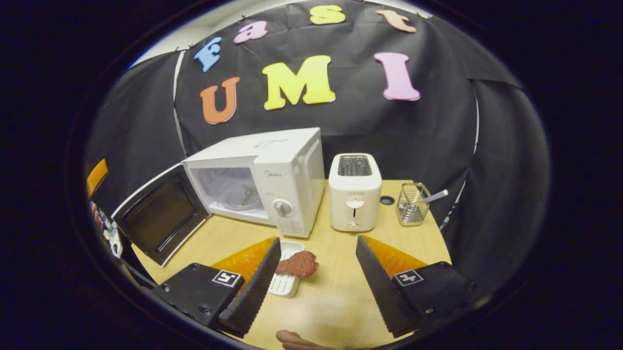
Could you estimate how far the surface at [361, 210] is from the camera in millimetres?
344 mm
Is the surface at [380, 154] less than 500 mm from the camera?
no
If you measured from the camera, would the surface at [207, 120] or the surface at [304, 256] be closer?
the surface at [304, 256]
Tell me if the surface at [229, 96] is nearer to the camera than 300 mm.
no
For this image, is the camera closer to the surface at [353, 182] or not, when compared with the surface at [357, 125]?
yes
